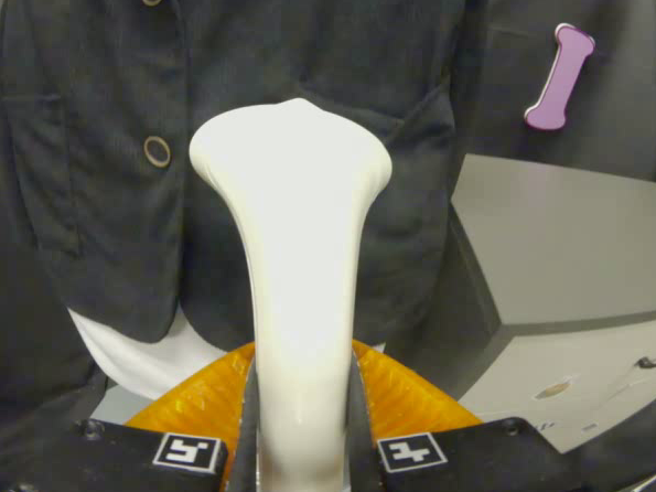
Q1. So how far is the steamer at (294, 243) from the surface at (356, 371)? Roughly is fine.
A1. 57 millimetres

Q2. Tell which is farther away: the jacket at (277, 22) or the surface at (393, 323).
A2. the surface at (393, 323)

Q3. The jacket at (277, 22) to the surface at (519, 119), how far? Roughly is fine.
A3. 703 millimetres

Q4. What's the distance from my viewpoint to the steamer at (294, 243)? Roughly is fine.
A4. 129 millimetres

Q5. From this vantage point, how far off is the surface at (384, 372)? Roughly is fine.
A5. 116 millimetres

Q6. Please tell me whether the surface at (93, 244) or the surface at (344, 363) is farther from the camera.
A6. the surface at (93, 244)

